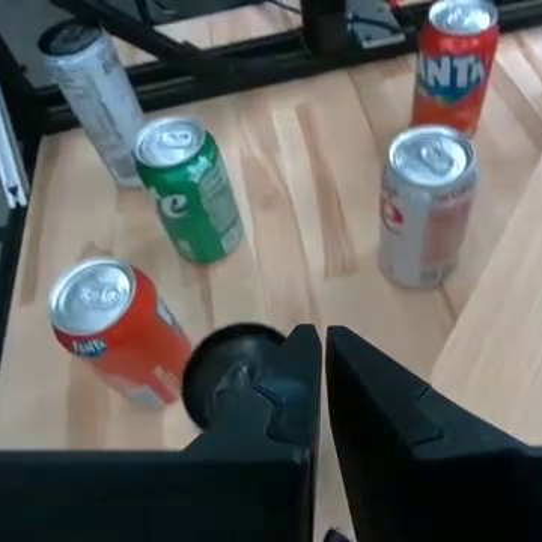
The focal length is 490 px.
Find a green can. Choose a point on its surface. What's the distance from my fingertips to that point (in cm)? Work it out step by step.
Where the fingertips would meet: pixel (332, 349), depth ≈ 10.9 cm
Green can: pixel (182, 170), depth ≈ 35.0 cm
Forward = object depth - fingertip depth = 35.0 - 10.9 = 24.1 cm
Right of the fingertips ≈ -8.4 cm
Down from the fingertips ≈ -8.7 cm
Distance = √(forward² + right² + down²) = √(24.1² + (-8.4)² + (-8.7)²) = 27.0 cm
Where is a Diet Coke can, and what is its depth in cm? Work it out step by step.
Position in the image: (429, 181)
Edges: (381, 197), (468, 215)
Apparent size = √((468 - 381)² + (215 - 197)²) = 89 px
True size ≈ 5.9 cm
Depth = focal length × true size / apparent size = 490 × 5.9 / 89 = 32.5 cm
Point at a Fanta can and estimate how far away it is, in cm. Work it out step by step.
Position in the image: (459, 32)
Edges: (419, 55), (490, 71)
Apparent size = √((490 - 419)² + (71 - 55)²) = 73 px
True size ≈ 6.0 cm
Depth = focal length × true size / apparent size = 490 × 6.0 / 73 = 40.3 cm
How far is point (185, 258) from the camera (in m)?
0.438
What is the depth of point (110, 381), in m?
0.322
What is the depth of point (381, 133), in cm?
51.0
